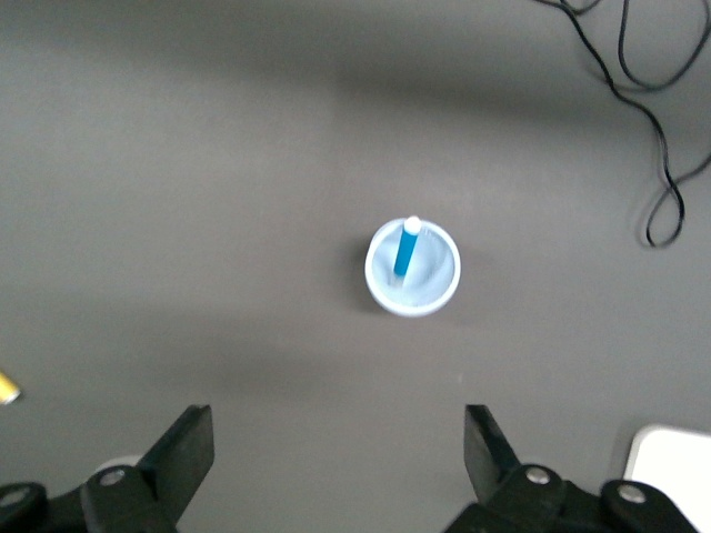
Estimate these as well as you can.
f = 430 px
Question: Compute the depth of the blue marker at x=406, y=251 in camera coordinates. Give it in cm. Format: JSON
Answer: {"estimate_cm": 42.3}

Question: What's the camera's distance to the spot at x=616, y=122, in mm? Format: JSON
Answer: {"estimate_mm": 485}

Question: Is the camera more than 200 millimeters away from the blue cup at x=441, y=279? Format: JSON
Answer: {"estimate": true}

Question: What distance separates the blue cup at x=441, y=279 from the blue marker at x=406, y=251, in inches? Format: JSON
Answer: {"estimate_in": 2.2}

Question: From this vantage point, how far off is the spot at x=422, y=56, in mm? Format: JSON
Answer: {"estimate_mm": 482}

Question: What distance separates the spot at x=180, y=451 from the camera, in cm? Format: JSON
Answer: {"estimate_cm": 12.6}

